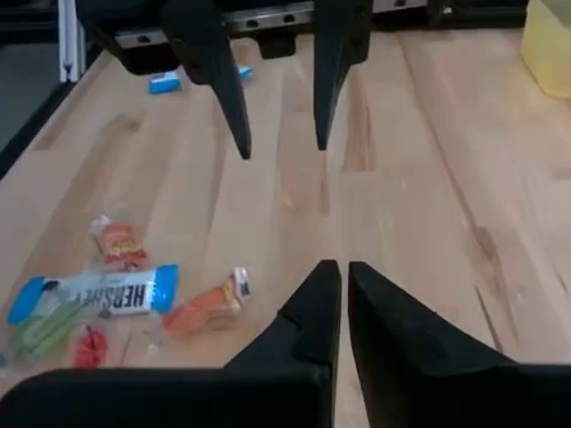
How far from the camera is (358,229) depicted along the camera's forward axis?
293 mm

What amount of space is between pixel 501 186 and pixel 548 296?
0.101 meters

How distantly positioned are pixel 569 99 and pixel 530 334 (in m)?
0.285

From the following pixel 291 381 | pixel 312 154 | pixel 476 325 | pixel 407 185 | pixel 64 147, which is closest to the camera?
pixel 291 381

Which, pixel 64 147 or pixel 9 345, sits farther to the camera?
pixel 64 147

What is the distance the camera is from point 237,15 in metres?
0.216

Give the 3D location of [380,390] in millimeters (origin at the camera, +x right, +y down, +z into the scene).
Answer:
(18, 33, 76)

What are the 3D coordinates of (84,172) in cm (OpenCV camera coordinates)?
(-16.8, -3.5, 36.0)

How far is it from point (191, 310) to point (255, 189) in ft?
0.398

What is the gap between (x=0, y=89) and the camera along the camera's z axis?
234.4cm

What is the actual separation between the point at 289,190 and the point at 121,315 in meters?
0.148

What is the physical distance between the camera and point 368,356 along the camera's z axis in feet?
0.273

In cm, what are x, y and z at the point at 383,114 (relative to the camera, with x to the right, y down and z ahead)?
(9.5, -9.7, 39.6)

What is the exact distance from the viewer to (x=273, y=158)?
35.8cm

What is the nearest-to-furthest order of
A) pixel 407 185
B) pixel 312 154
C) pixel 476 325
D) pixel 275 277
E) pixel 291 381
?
pixel 291 381 < pixel 476 325 < pixel 275 277 < pixel 407 185 < pixel 312 154

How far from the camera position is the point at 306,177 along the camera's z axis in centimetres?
33.7

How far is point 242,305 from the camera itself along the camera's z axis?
0.253m

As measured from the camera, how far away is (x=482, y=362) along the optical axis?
58 mm

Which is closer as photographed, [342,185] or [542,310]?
[542,310]

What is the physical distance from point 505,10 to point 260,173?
41.8cm

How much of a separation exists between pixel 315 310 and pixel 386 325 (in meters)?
0.013

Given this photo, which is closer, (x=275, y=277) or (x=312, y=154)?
(x=275, y=277)

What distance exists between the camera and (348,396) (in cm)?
21.2
